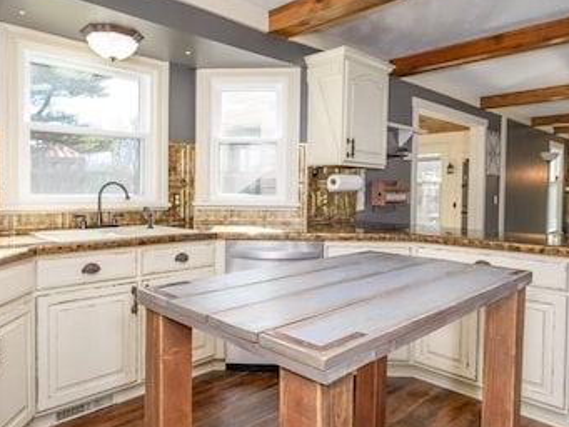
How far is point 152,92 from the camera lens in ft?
9.57

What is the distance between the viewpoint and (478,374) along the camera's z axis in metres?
2.61

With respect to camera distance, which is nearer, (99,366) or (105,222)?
(99,366)

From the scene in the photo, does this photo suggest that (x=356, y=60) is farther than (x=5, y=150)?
Yes

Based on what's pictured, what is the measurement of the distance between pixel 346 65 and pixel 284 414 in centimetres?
278

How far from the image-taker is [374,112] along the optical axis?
138 inches

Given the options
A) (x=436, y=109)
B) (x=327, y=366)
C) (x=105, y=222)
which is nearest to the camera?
(x=327, y=366)

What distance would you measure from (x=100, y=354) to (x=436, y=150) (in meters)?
5.39

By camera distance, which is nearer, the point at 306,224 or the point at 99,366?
the point at 99,366

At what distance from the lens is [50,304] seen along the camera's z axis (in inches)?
74.7

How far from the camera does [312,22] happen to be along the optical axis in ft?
9.14

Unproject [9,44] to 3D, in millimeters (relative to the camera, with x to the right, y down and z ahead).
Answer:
(-1568, -962, 2206)

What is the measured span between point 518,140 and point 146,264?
6.17 metres

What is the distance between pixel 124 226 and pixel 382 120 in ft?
7.30

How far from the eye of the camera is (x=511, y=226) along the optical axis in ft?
21.9

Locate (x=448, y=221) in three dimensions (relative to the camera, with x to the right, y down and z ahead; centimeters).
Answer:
(215, 9, 605)

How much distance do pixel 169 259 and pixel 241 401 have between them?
2.92ft

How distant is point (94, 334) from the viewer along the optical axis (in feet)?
6.79

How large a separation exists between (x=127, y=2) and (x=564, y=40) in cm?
304

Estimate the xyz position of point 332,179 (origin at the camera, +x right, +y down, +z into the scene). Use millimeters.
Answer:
(352, -274, 3384)

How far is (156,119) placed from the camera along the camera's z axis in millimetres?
2927

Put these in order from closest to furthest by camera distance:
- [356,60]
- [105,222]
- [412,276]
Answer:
[412,276] → [105,222] → [356,60]

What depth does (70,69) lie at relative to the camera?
99.8 inches
